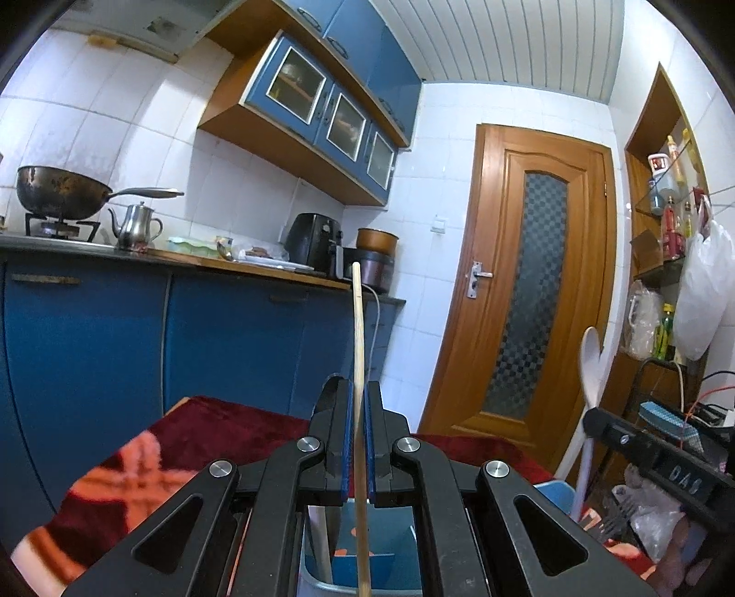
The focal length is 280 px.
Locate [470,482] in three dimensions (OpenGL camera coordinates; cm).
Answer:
(3.1, -4.7, -6.6)

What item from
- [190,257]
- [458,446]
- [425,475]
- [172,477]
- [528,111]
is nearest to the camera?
[425,475]

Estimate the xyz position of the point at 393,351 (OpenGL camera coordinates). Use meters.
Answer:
(0.182, -0.211, -1.602)

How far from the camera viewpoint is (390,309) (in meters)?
1.51

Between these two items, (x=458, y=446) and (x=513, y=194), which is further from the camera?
(x=513, y=194)

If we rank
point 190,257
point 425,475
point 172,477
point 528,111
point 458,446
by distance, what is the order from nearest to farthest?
point 425,475 < point 172,477 < point 458,446 < point 190,257 < point 528,111

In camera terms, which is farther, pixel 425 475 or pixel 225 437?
pixel 225 437

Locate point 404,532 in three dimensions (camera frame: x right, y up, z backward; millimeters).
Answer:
(26, -131, -133)

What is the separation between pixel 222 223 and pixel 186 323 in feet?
2.23

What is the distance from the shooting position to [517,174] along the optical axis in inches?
47.35

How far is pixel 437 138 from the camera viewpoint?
1471 mm

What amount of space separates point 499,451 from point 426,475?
43.5cm

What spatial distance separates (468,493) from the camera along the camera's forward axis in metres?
0.06

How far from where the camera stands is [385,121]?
1286mm

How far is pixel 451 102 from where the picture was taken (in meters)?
1.41

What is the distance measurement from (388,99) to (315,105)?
1.767 ft

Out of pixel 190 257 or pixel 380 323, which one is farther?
pixel 380 323

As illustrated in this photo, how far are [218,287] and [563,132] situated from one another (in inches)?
74.35

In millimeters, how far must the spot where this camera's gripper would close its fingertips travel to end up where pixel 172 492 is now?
219

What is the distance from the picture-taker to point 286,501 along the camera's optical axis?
2.10 inches

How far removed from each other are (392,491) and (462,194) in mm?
1626

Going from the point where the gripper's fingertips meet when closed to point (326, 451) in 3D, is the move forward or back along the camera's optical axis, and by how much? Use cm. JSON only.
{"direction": "back", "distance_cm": 5.4}

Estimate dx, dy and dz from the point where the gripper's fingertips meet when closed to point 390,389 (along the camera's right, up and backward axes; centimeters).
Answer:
(16.7, -40.1, -147.4)

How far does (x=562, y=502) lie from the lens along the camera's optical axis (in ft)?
0.46

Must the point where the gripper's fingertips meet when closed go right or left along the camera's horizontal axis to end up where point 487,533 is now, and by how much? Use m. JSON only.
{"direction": "right", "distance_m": 0.031}

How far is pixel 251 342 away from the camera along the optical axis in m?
0.73

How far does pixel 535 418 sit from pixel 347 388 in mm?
1491
